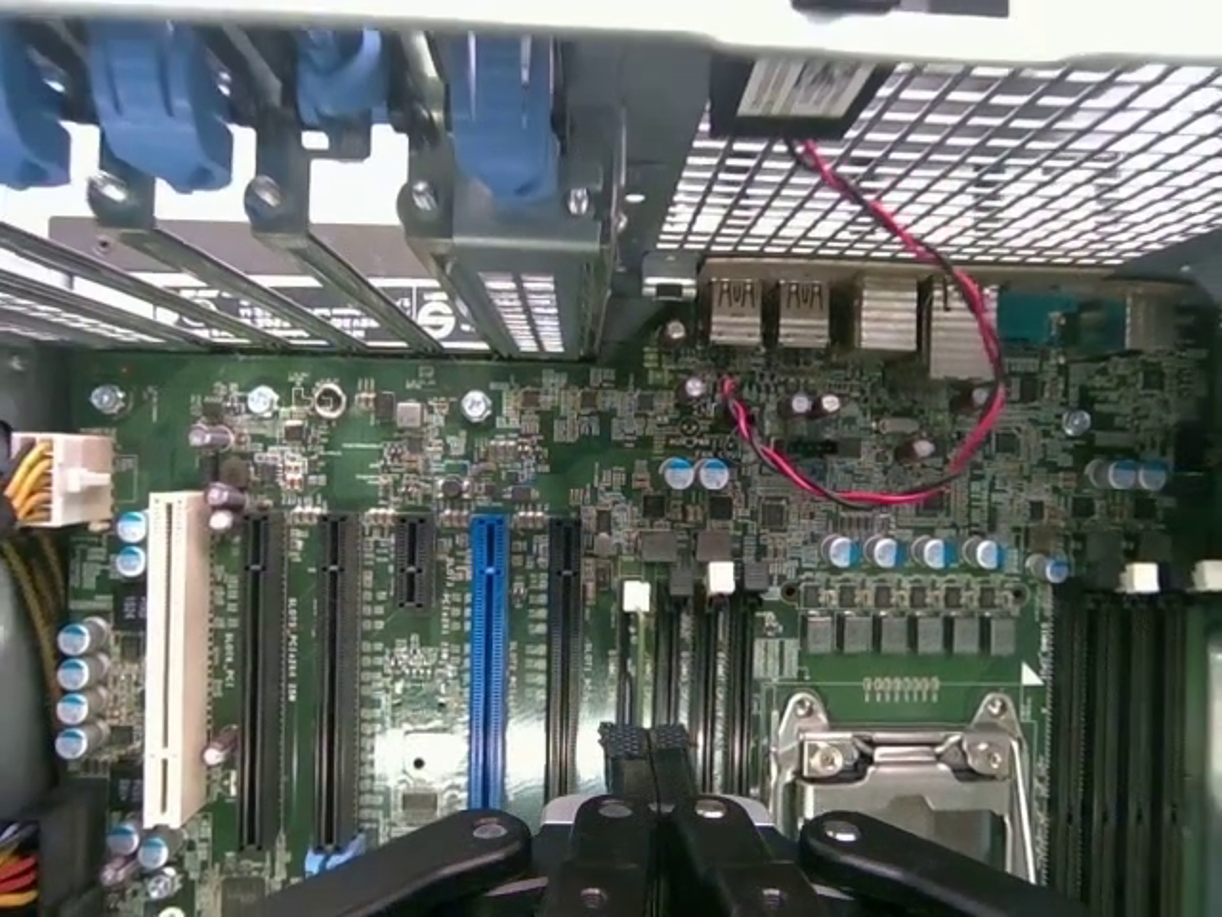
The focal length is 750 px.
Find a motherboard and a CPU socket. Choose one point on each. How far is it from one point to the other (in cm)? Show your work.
Motherboard: pixel (573, 476), depth ≈ 21.0 cm
CPU socket: pixel (898, 757), depth ≈ 20.8 cm
Difference across the image ≈ 12.0 cm
Depth difference = 21.0 − 20.8 = 0.2 cm
Total distance = √(difference across the image² + depth difference²) = √(12.0² + 0.2²) = 12.0 cm
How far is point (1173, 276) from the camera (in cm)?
18.2
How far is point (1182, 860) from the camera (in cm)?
21.5
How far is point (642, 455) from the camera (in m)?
0.211
